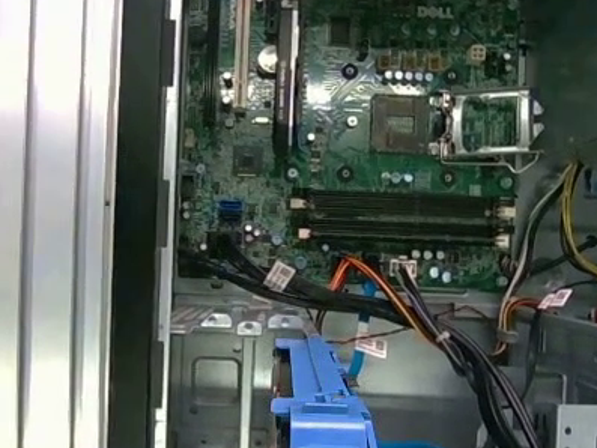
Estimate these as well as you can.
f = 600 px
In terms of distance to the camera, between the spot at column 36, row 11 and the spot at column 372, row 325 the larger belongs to the spot at column 36, row 11.
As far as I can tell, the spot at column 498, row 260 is 17 inches from the camera.
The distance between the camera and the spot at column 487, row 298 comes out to 18 inches.
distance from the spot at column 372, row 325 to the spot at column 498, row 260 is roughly 5 inches
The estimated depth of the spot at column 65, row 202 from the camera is 18 inches.
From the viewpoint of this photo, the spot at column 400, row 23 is 18 inches away.
